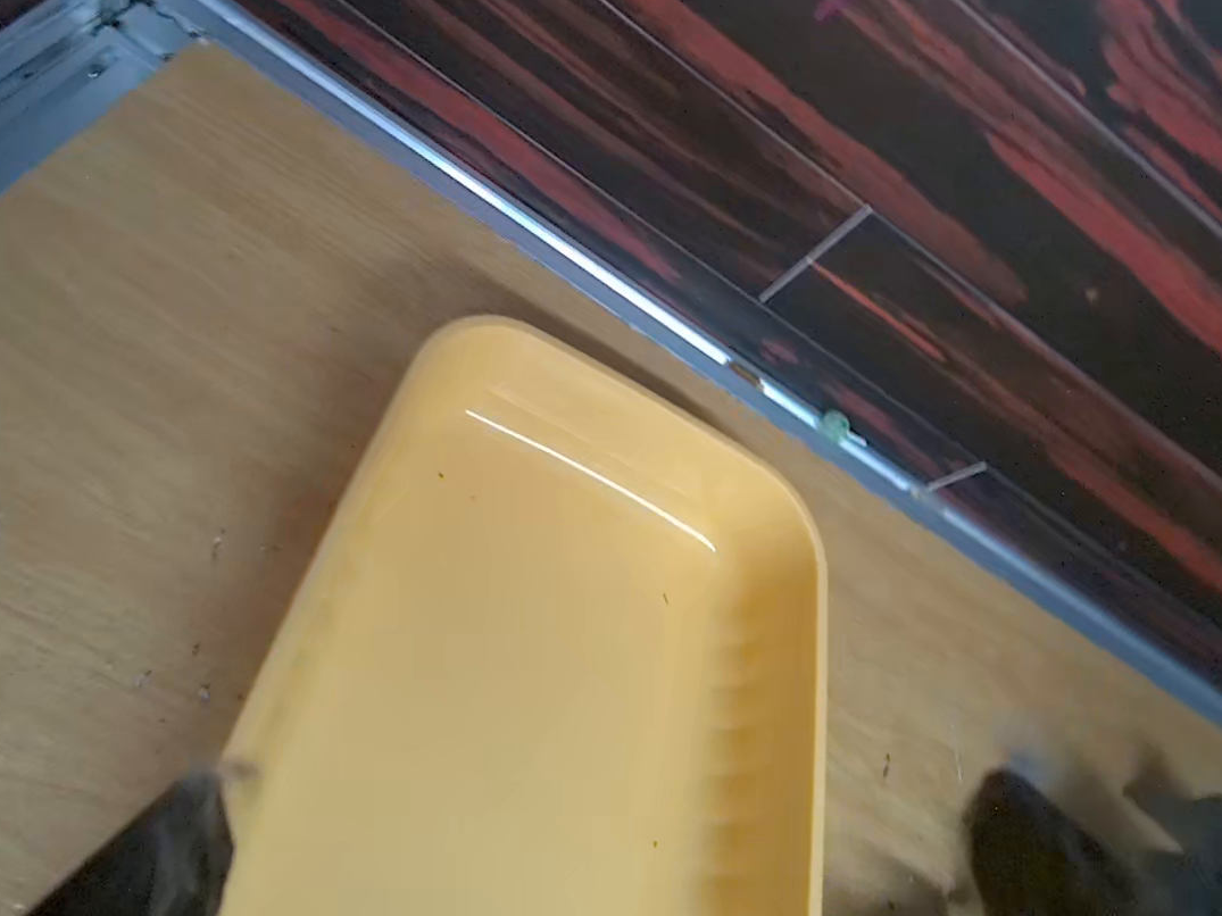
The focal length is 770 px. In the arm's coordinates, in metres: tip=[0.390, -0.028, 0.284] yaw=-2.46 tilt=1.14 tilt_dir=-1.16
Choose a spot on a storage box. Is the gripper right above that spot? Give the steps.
Storage box: at (809, 599)
Going straight down, the gripper lands at: (223, 893)
Error right in the picture: about 0.255 m
Error up in the picture: about 0.128 m
Picture right, in the arm's axes = (cos(yaw), sin(yaw)) = (cos(-2.46), sin(-2.46)) = (-0.777, -0.630)
Picture up, in the arm's axes = (-sin(yaw), cos(yaw)) = (0.630, -0.777)
Move = error right * picture right + error up * picture up = 0.255 * (-0.777, -0.630) + 0.128 * (0.630, -0.777) = (-0.117, -0.260) m
Goal = tip + move = (0.390, -0.028) + (-0.117, -0.260) = (0.273, -0.288) m
Distance to move = sqrt((-0.117)^2 + (-0.260)^2) = 0.285 m
Lined up (within 0.02 m)? 0.285 >= 0.02, so no
